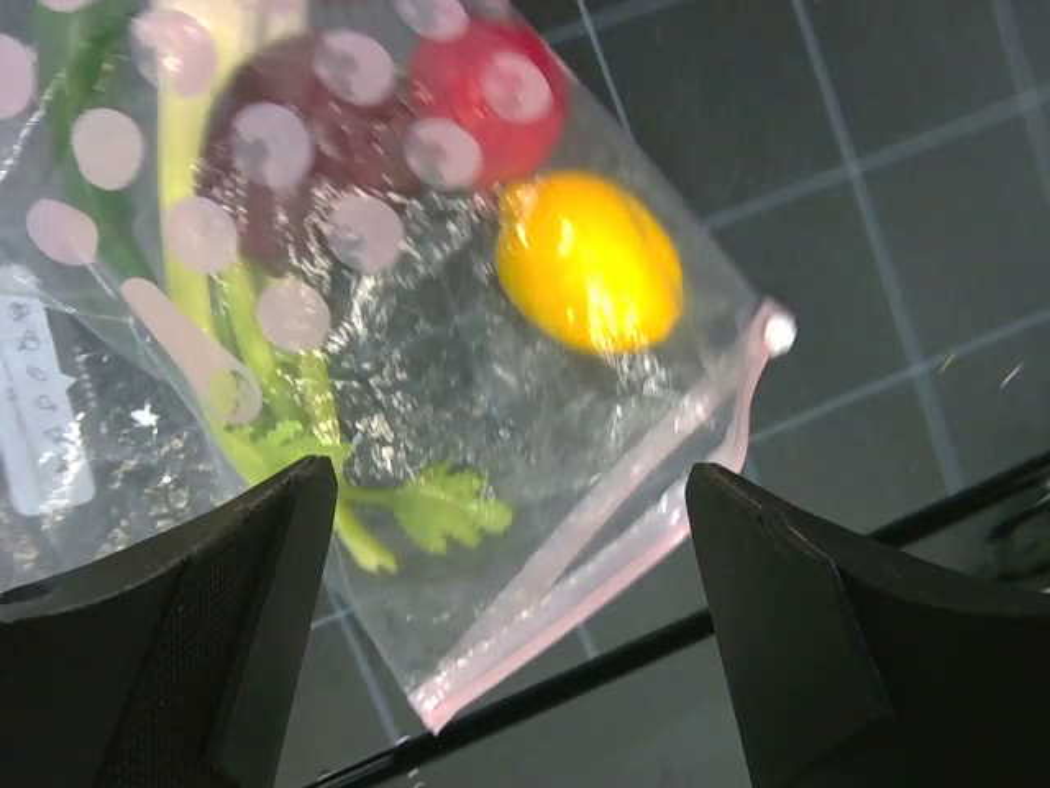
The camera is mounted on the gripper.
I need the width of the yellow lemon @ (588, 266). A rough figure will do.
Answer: About 7 centimetres.
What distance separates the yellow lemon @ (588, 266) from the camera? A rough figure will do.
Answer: About 25 centimetres.
